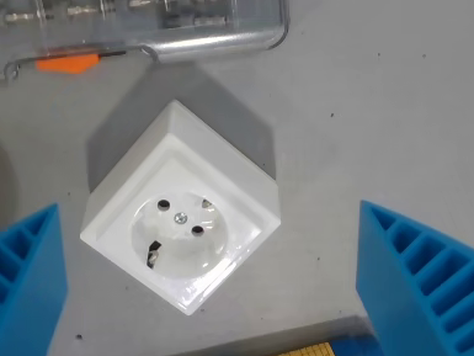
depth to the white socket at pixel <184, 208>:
31.9 centimetres
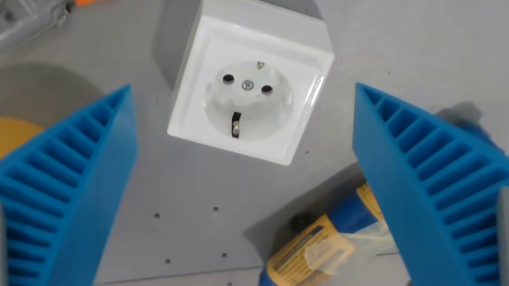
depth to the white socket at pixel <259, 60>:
23.8 centimetres
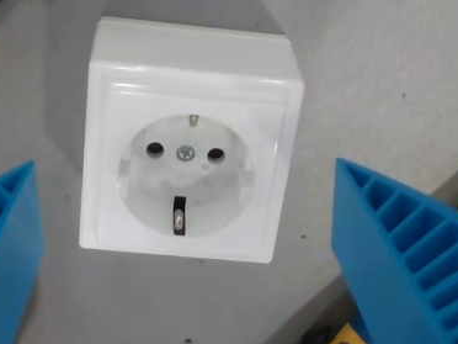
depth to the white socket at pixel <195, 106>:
20.9 centimetres
